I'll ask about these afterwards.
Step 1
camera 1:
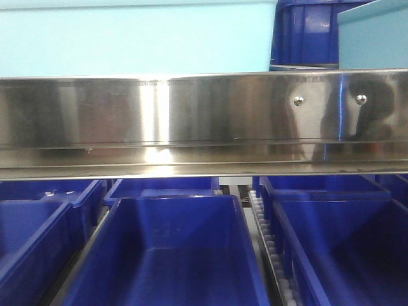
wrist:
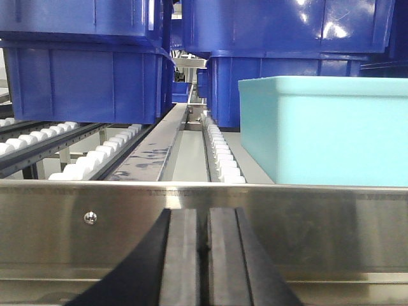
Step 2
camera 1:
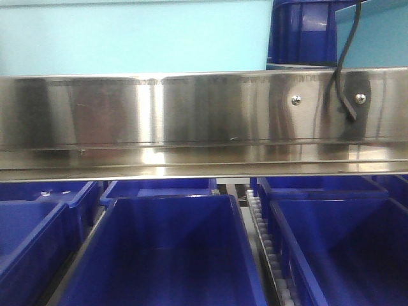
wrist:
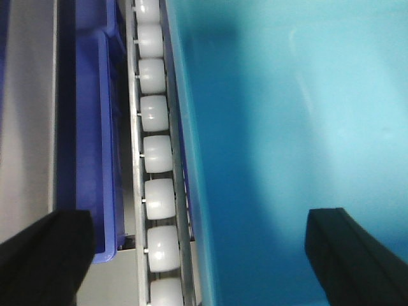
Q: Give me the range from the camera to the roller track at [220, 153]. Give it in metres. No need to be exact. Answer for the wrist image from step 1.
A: 0.44
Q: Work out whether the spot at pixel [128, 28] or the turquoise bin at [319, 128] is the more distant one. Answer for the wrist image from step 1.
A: spot at pixel [128, 28]
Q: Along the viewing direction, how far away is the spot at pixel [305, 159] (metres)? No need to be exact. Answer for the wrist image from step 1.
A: 0.29
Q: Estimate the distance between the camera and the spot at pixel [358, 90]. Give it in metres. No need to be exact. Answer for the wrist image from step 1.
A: 0.27
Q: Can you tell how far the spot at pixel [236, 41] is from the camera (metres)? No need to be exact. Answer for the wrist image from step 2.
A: 0.28
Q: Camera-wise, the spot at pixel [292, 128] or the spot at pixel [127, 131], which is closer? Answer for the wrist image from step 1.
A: spot at pixel [292, 128]
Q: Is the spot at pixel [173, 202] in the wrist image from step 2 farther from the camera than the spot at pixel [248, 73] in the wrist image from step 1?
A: no
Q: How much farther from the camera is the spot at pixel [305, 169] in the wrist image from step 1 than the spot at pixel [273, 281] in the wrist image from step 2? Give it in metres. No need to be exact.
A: 0.06
